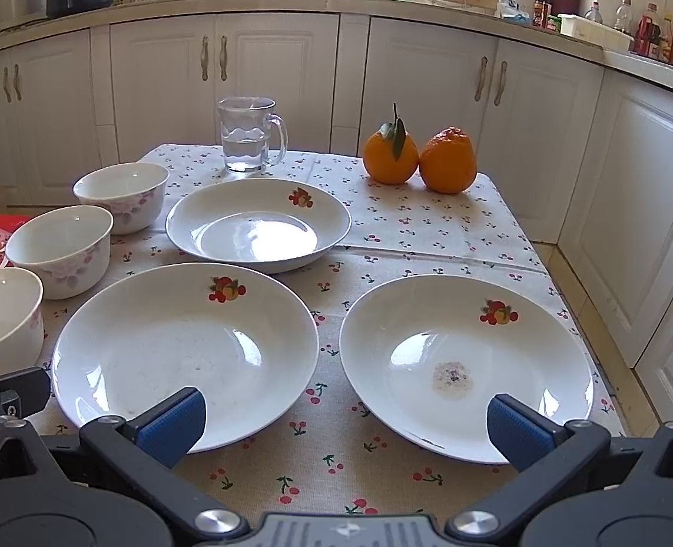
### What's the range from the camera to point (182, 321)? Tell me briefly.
Somewhere near 32.6 cm.

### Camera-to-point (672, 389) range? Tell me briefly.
76.6 cm or so.

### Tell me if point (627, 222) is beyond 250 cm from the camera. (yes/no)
no

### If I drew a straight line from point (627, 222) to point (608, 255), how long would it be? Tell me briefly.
Approximately 12.9 cm.

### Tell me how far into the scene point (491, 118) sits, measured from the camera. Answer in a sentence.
The depth is 125.0 cm.

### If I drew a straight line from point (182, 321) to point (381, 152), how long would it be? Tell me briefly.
Close to 36.6 cm.

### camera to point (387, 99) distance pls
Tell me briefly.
Roughly 125.2 cm from the viewpoint.

